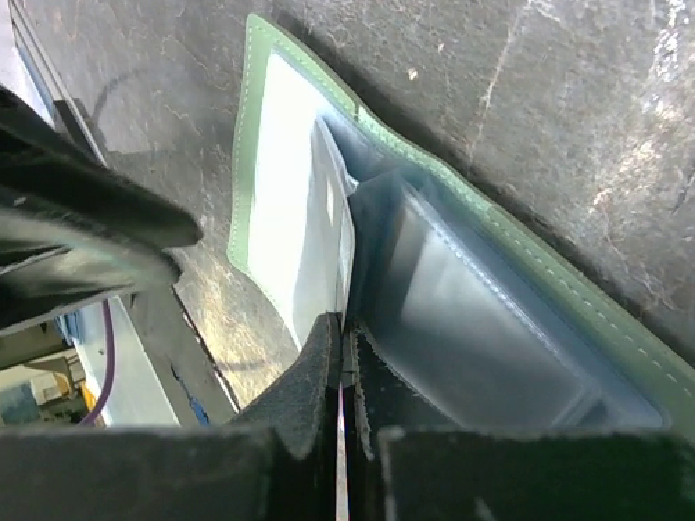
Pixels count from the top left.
1. Measure how far the surface at <384, 38> and the surface at <57, 438> are from each other.
The straight-line distance between the surface at <384, 38> and the surface at <57, 438> is 12.2 cm.
2. Tell me: the surface at <57, 438> or the surface at <659, 68>, which is nearer the camera?
Of the surface at <57, 438> and the surface at <659, 68>, the camera is closer to the surface at <57, 438>.
3. In the actual world, the surface at <692, 189> is how far from the surface at <659, 68>?
A string stretched from the surface at <692, 189> to the surface at <659, 68> would measure 2.0 cm.
4. Which one is deeper in the image, the surface at <466, 20> or the surface at <71, 151>?
Between the surface at <466, 20> and the surface at <71, 151>, the one that lies farther from the camera is the surface at <71, 151>.
5. Estimate depth: the surface at <692, 189>.
Looking through the camera, the surface at <692, 189> is about 8.5 cm away.
